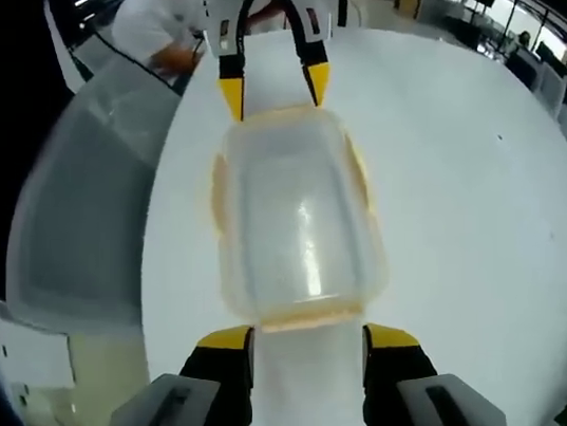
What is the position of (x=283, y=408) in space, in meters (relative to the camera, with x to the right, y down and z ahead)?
(-0.006, 0.183, 0.151)

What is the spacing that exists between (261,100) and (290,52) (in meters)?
0.20

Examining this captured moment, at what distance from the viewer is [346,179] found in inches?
9.56

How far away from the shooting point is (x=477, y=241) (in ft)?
0.62

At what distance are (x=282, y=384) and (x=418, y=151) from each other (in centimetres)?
31.4

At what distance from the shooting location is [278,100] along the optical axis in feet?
1.05

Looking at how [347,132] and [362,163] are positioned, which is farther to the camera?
[347,132]

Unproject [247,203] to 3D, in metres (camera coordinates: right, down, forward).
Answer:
(-0.039, -0.010, 0.242)

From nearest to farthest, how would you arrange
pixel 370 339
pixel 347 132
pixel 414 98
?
pixel 370 339, pixel 347 132, pixel 414 98

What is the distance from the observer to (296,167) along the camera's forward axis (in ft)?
0.85

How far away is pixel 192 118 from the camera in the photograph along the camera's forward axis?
331mm

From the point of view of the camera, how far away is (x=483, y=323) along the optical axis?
5.79 inches

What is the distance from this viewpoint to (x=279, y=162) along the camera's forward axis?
26.4 cm

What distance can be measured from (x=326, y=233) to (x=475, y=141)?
305 millimetres

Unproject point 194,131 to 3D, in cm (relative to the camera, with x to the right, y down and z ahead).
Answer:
(-14.0, -12.7, 31.5)

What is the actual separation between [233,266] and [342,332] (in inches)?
4.80

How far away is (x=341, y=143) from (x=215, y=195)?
0.17 meters

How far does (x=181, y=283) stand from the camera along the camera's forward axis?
8.53 inches

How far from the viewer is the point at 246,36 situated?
499mm

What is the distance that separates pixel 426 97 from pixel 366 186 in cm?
24.7

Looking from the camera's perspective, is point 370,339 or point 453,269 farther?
point 453,269

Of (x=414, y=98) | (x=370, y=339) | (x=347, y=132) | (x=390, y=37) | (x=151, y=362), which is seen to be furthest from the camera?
(x=390, y=37)
